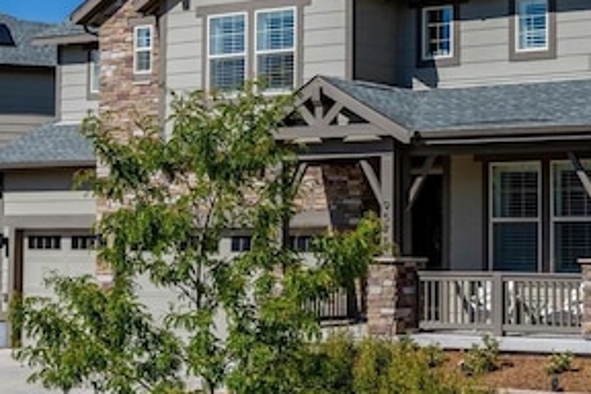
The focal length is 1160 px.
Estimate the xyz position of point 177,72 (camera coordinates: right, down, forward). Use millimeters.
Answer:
(-2199, -2337, 22155)

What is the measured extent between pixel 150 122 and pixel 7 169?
658 inches

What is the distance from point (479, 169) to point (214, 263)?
11334 mm

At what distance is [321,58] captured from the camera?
20.4m

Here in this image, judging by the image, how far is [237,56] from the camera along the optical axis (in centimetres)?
2145

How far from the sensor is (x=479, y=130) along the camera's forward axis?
1731cm

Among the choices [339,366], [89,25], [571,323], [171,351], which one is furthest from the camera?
[89,25]

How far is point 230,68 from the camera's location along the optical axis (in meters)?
21.5

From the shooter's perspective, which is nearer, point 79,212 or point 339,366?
point 339,366

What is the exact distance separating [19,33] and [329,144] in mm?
18378

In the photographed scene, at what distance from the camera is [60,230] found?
81.8 ft

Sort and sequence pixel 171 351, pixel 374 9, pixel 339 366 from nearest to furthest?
pixel 171 351
pixel 339 366
pixel 374 9

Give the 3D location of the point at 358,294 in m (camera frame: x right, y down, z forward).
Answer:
(1.07, 1.67, 19.87)

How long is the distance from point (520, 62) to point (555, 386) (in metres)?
7.93

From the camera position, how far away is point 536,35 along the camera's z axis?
1992 centimetres

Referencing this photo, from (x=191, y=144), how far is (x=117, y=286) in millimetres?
1230

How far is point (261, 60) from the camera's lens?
21.2 m

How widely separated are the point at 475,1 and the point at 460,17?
1.33ft

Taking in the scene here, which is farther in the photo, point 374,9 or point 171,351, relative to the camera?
point 374,9

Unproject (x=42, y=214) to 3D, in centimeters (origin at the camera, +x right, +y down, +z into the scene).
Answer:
(-537, 37, 2545)

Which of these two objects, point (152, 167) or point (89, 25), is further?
point (89, 25)

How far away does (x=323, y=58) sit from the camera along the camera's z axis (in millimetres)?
20401

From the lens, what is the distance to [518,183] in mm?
19655
